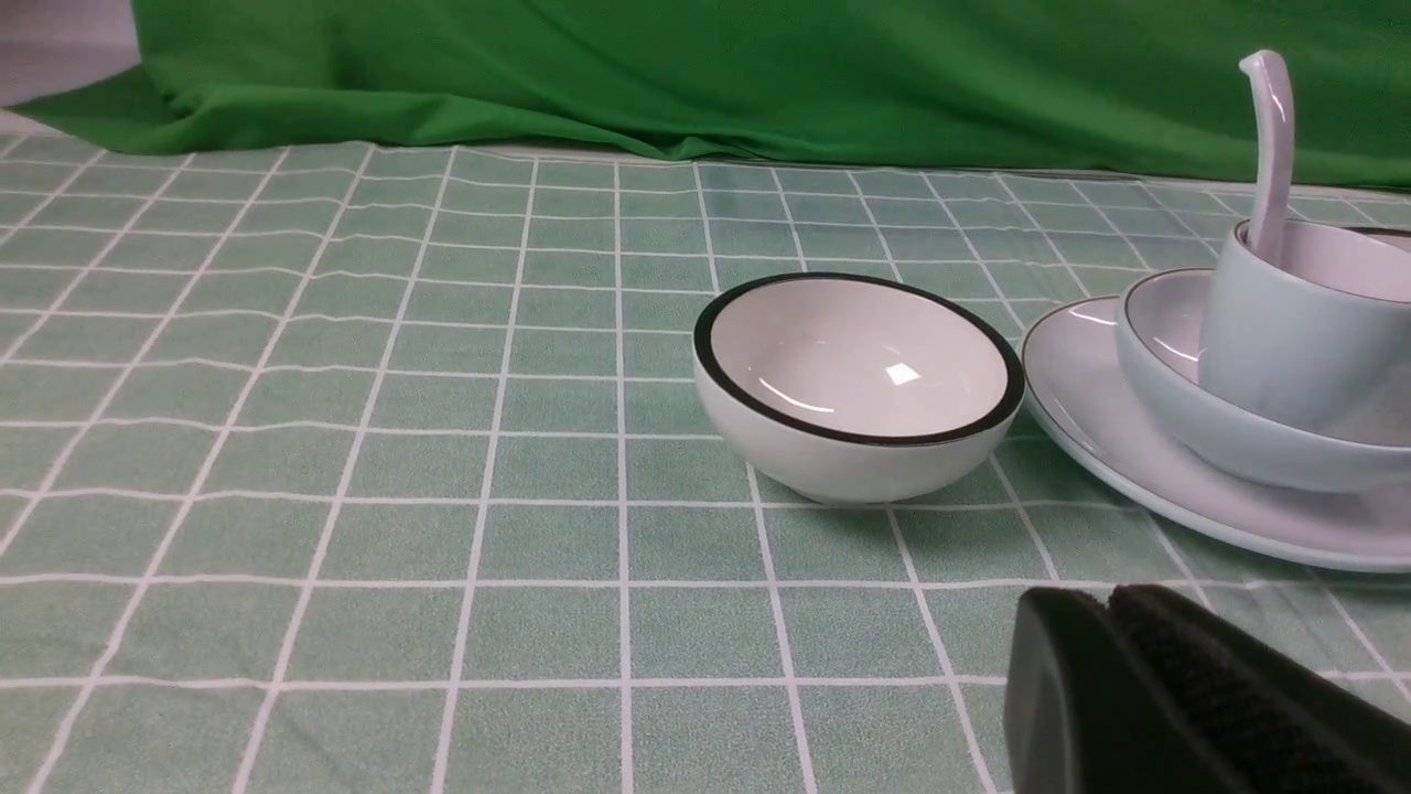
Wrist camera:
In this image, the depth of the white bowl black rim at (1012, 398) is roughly 32 cm.
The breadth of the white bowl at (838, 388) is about 11 cm.
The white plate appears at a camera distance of 40 cm.
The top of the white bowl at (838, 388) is 5 cm above the table.
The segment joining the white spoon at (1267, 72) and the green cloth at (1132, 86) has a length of 30 cm.
